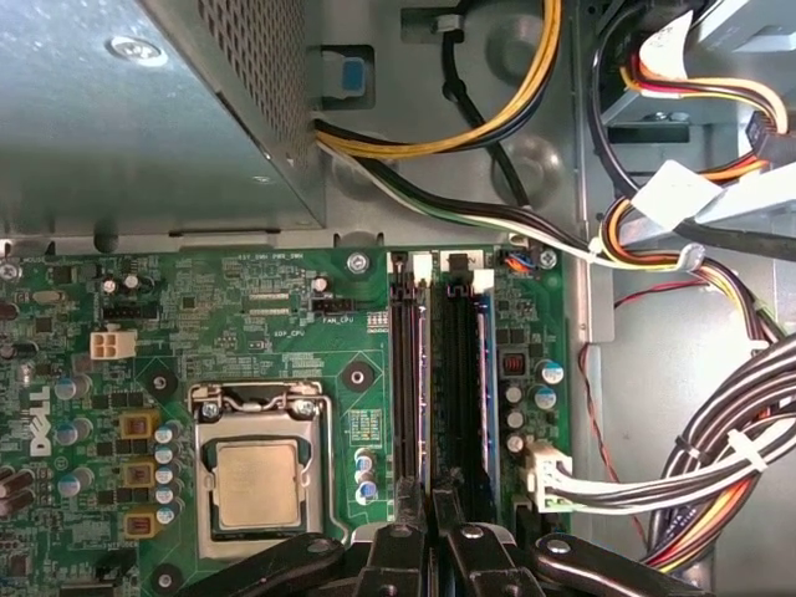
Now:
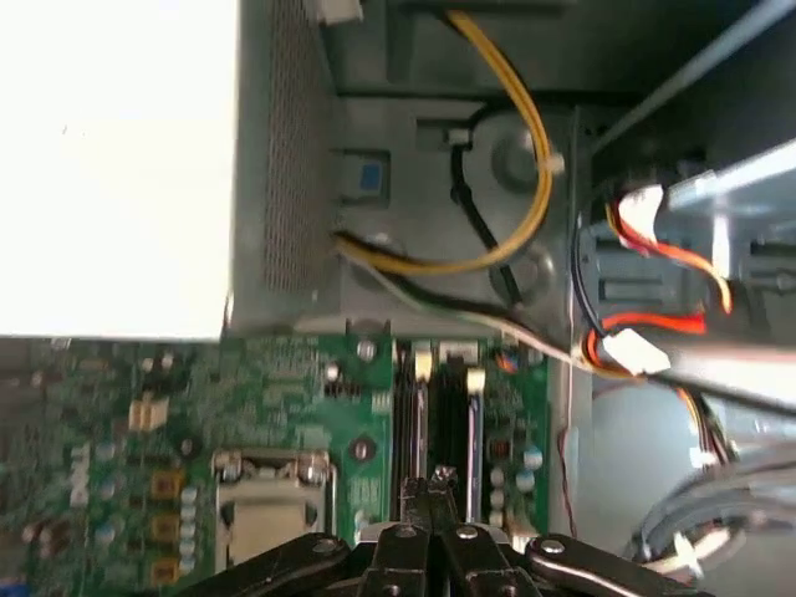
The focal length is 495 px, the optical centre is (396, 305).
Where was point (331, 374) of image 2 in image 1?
[319, 289]
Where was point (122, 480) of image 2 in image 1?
[88, 426]
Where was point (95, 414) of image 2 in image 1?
[54, 353]
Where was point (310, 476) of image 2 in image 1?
[301, 409]
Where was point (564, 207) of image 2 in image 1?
[568, 99]
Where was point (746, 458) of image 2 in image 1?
out of view
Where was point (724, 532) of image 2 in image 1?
[788, 420]
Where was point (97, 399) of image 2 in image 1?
[56, 336]
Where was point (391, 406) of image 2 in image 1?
[389, 325]
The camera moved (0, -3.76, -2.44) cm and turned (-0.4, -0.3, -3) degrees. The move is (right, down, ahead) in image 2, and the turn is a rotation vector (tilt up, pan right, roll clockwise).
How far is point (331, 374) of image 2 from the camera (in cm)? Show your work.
Match in image 1: (319, 289)
Lens distortion: small
With the camera's turn undone = (319, 289) rotated by (0.4, 0.3, 3) degrees = (323, 282)
Shift in y = 282 - 374 = -92 px
Pixels from centre = 282 - 305 = -23 px
Depth = (focal length * move down - pixels from centre * move ahead) / shift = (495 * (-3.76) - (-23) * (-2.44)) / (-92) = (-1861.2 - 56.12) / (-92) = -1917.32 / (-92) = 20.8 cm
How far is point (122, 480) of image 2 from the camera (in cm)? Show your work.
Match in image 1: (88, 426)
Lens distortion: small
With the camera's turn undone = (88, 426) rotated by (0.4, 0.3, 3) degrees = (86, 406)
Shift in y = 406 - 480 = -74 px
Pixels from centre = 406 - 305 = 101 px
Depth = (focal length * move down - pixels from centre * move ahead) / shift = (495 * (-3.76) - 101 * (-2.44)) / (-74) = (-1861.2 - (-246.44)) / (-74) = -1614.76 / (-74) = 21.8 cm
